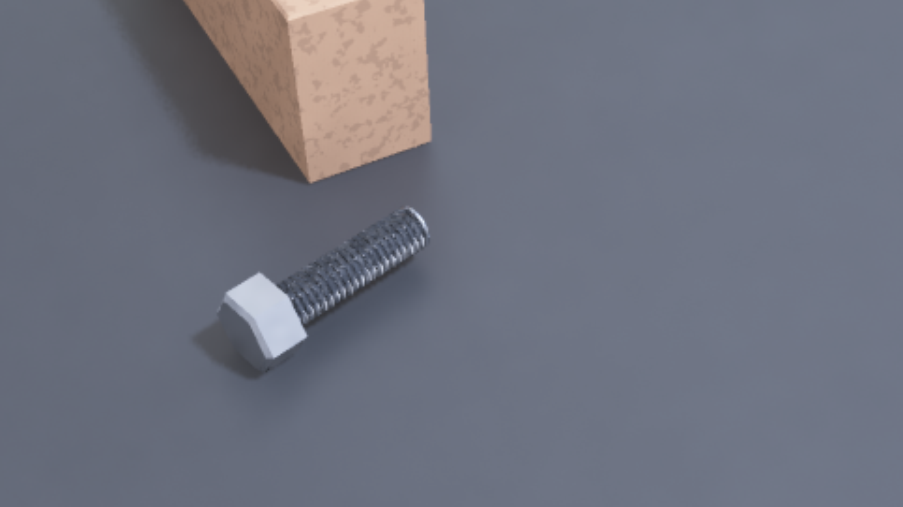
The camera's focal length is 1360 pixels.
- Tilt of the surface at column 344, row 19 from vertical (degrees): 0 degrees
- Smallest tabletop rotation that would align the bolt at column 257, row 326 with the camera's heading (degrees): 49 degrees
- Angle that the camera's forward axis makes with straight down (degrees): 46 degrees
